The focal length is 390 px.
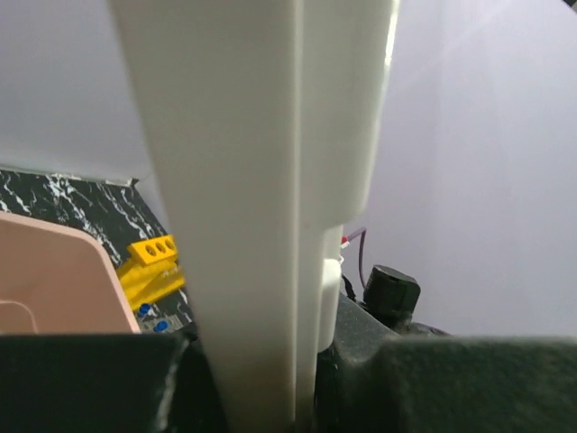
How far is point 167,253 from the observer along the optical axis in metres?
0.643

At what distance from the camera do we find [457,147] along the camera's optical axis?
0.806m

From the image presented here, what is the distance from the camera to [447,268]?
32.15 inches

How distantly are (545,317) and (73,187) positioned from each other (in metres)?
0.964

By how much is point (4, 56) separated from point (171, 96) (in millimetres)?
617

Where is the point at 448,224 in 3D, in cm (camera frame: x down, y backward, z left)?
(1.6, -81.3, -33.8)

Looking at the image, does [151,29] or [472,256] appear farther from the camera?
[472,256]

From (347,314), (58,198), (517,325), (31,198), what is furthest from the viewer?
(517,325)

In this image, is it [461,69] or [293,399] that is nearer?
[293,399]

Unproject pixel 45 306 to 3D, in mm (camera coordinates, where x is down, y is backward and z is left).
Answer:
(95, -413, 256)

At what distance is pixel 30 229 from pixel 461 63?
0.812 m

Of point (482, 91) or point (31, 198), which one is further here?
point (482, 91)

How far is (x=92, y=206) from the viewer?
2.427ft

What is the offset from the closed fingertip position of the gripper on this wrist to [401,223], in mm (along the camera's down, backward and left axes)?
(-5, -685, -242)

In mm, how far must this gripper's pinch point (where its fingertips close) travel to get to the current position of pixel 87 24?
575

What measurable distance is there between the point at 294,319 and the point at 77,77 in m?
0.683

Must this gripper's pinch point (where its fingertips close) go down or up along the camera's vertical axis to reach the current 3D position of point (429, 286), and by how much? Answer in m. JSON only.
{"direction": "down", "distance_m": 0.130}

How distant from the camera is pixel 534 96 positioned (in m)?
0.769

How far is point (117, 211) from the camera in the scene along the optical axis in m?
0.799

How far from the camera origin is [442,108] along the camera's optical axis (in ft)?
2.660

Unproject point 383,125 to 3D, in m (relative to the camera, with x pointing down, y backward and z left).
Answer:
(-0.195, -0.839, -0.206)

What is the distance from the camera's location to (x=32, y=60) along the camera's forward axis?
0.539m

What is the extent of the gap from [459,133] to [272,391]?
847 millimetres

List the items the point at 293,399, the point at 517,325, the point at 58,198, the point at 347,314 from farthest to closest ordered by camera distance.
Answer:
the point at 517,325 → the point at 58,198 → the point at 347,314 → the point at 293,399

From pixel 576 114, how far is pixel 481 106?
17.8 cm

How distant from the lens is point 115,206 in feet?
2.657

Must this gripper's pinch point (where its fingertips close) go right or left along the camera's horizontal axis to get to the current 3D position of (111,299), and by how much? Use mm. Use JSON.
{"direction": "left", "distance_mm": 178}
